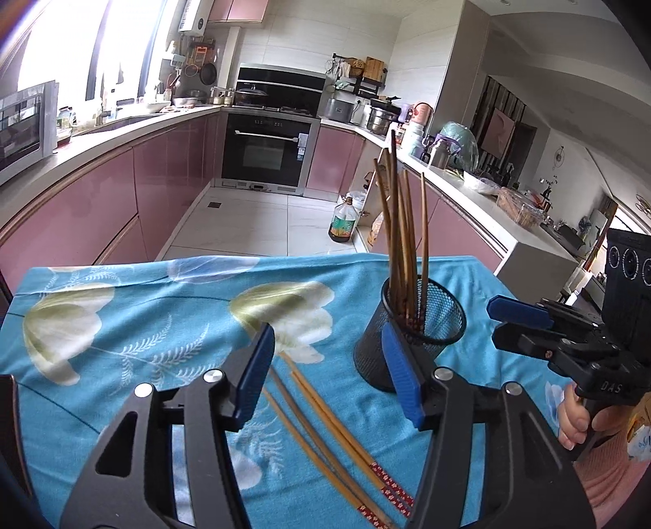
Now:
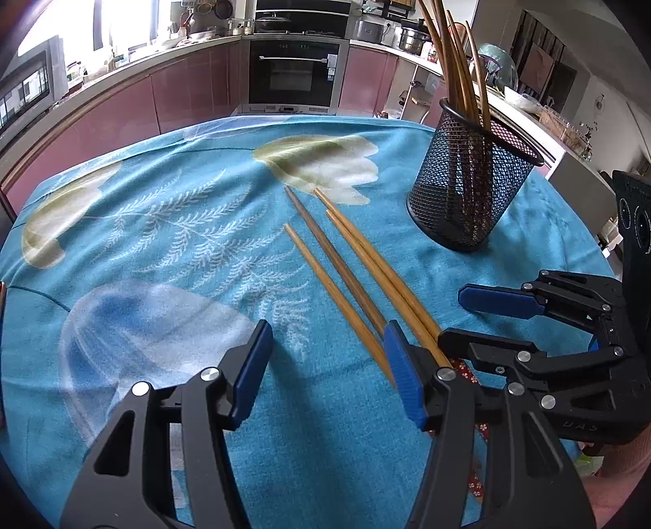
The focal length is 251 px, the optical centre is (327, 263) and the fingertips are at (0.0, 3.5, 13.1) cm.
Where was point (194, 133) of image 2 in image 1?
[177, 271]
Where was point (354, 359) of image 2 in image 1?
[313, 476]
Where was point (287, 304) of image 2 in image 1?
[267, 444]
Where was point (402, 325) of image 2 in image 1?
[343, 454]
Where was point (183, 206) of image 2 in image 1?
[180, 361]
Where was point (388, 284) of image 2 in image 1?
[334, 429]
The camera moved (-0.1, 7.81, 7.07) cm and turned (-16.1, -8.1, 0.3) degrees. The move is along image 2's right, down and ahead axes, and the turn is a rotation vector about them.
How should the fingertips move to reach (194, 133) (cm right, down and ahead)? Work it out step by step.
Same point in image 1: (177, 271)
Lens distortion: too large to triangulate
Depth by eye ≈ 23.0 cm
Right of the camera ≈ -15.2 cm
Down from the camera ≈ -14.9 cm
From the fingertips = (right, down, depth) - fingertips = (-15.2, -14.9, 23.0) - (0.0, 3.5, 13.1) = (-15.2, -18.4, 9.9) cm
Between the fingers? no
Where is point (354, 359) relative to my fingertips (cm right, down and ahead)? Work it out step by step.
Same point in image 1: (313, 476)
Lens distortion: too large to triangulate
Depth by eye ≈ 12.3 cm
Right of the camera ≈ 1.4 cm
Down from the camera ≈ 5.0 cm
From the fingertips = (right, down, depth) - fingertips = (1.4, 5.0, 12.3) - (0.0, 3.5, 13.1) = (1.4, 1.5, -0.8) cm
Between the fingers? maybe
